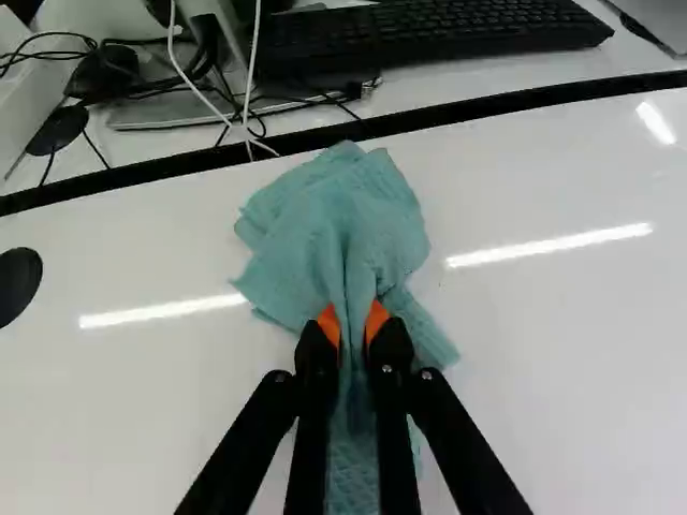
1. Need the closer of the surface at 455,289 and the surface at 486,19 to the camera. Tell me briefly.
The surface at 455,289, by the look of it.
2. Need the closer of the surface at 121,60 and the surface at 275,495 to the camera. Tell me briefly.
The surface at 275,495, by the look of it.
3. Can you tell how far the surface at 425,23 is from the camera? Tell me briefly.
Roughly 30.4 centimetres from the viewpoint.
